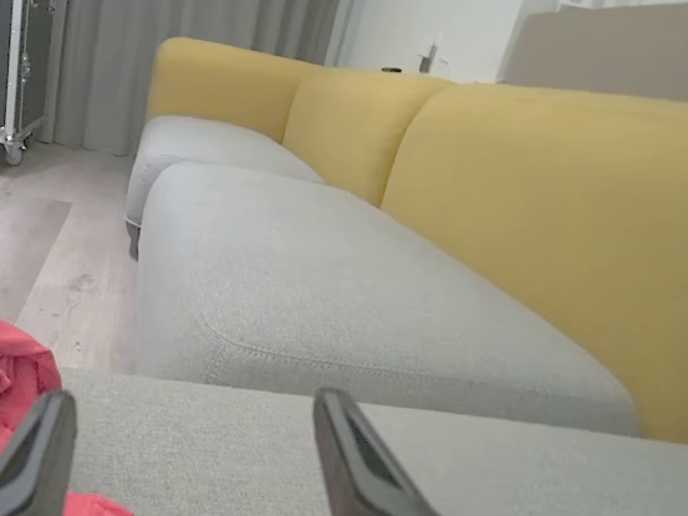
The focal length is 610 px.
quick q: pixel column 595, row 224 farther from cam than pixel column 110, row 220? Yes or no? No
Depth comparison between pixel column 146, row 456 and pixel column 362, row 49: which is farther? pixel column 362, row 49
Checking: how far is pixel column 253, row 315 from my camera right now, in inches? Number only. 25.6
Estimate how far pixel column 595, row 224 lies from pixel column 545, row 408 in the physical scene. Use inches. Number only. 14.7
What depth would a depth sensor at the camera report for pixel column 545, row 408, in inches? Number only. 28.7
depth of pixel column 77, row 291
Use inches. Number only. 55.0
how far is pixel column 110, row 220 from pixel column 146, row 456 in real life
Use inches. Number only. 75.0
